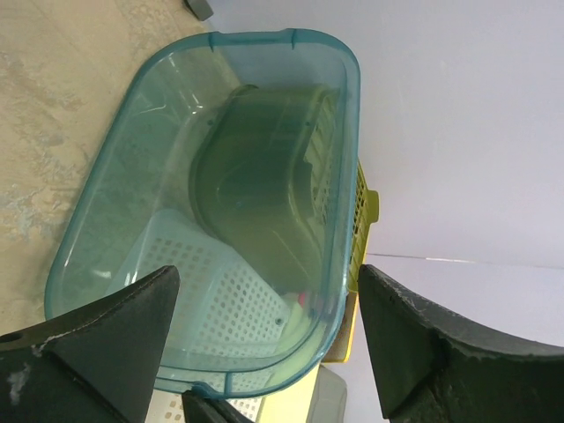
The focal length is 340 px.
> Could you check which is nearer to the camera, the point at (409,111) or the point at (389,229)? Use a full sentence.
The nearer to the camera, of the point at (409,111) and the point at (389,229), is the point at (409,111).
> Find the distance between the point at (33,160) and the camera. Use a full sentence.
The camera sees the point at (33,160) at a depth of 0.296 metres.
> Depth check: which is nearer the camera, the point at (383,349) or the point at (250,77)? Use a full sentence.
When the point at (383,349) and the point at (250,77) are compared by distance to the camera, the closer is the point at (383,349).
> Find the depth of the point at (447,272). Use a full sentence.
Measured from the camera, the point at (447,272) is 1.024 metres away.
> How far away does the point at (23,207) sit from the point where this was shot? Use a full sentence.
From the viewpoint of this photo, the point at (23,207) is 0.292 metres away.
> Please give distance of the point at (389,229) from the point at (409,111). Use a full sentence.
From the point at (389,229) to the point at (409,111) it is 0.456 metres.
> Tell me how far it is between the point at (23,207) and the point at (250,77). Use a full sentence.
The real-world distance between the point at (23,207) and the point at (250,77) is approximately 0.368 metres.
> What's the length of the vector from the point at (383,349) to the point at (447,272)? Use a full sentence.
The point at (383,349) and the point at (447,272) sit about 1.027 metres from each other.
